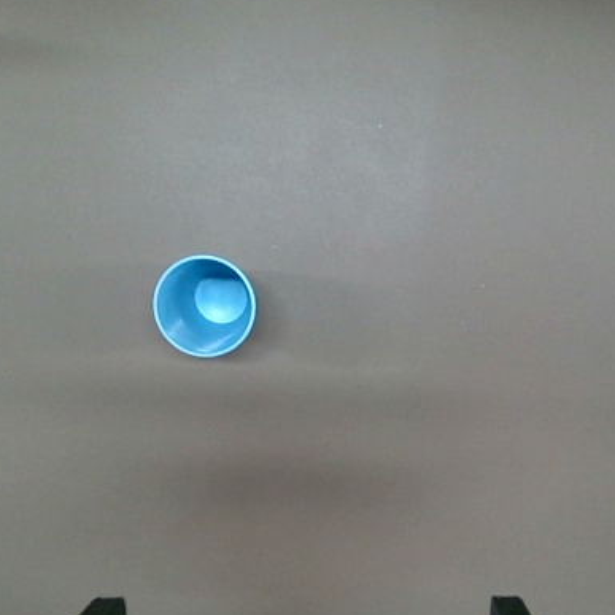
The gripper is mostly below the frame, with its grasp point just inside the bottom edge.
So is the blue cup near (205, 299) left of the fingers, or right of them? -> Relative to my fingers, the blue cup near (205, 299) is on my left.
In gripper-forward terms, how far away is the blue cup near (205, 299) from the tips? In centimeters, please. -> The remaining forward travel before the fingers are even with the blue cup near (205, 299) is 41.9 cm.
State the up/down offset of the blue cup near (205, 299) from the gripper's pointing line in the gripper's own frame. In centimeters, please. -> The end-effector-frame vertical offset from the gripper line to the blue cup near (205, 299) comes out to 9.8 cm up.
